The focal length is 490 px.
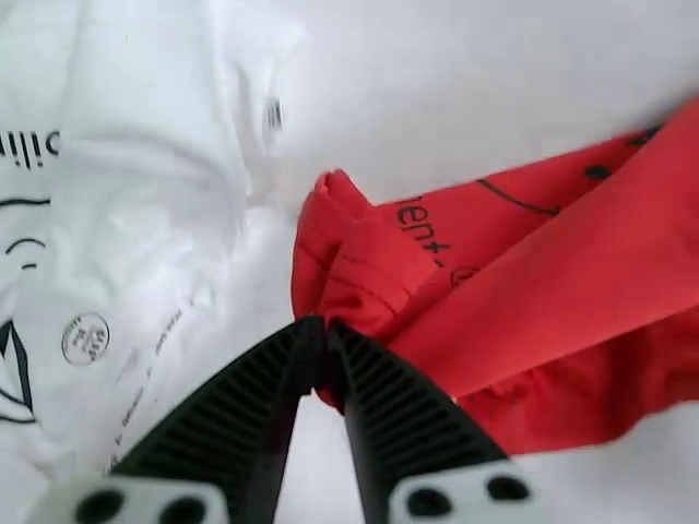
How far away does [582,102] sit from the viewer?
0.24 m

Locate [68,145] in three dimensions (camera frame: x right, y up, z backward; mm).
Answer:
(-140, 58, -245)

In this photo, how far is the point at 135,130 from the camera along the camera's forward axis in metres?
0.24

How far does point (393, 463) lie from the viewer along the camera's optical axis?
0.275ft

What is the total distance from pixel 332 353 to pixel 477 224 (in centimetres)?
14.1

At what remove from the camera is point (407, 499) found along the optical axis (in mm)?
74

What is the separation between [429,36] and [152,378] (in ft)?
0.76

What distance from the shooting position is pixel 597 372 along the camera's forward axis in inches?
9.63

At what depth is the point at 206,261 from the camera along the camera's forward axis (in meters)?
0.25

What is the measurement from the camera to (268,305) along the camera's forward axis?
269mm

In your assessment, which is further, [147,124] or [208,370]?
[208,370]

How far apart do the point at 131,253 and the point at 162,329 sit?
0.143ft

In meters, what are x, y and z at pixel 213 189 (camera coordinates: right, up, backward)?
(-0.066, 0.035, -0.240)

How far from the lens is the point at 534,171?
24.4cm

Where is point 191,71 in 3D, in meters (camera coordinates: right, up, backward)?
(-0.074, 0.089, -0.231)

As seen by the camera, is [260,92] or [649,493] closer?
[260,92]

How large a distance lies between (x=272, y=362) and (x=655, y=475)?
25.8 cm

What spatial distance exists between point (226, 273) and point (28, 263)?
108mm

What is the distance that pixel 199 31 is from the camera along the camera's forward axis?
23.1 cm

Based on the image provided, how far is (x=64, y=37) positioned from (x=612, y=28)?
26.5 cm
